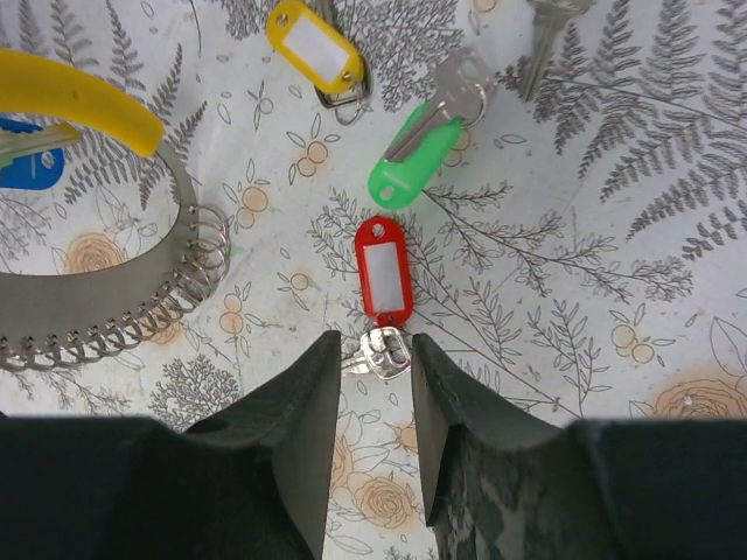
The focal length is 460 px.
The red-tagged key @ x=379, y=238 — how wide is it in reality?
21 mm

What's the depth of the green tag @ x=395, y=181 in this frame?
183 mm

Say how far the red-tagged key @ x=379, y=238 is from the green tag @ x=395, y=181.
26 mm

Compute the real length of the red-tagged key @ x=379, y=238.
48 mm

